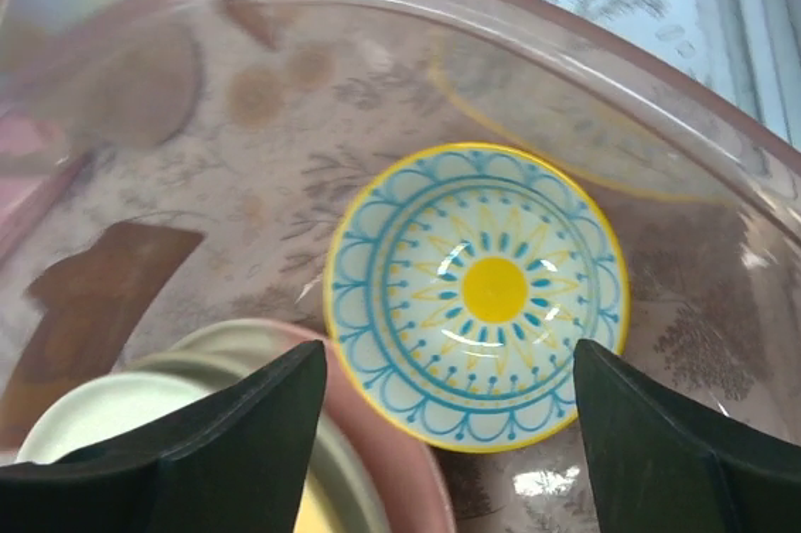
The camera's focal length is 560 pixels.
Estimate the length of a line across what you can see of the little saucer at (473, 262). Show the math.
True size ≈ 12.1 cm
Opposite edges: (389, 418), (559, 171)
Size in the image = √((559 − 389)² + (418 − 171)²) = 300 px
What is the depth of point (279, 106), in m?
0.323
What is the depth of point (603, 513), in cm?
12.1
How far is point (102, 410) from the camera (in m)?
0.253
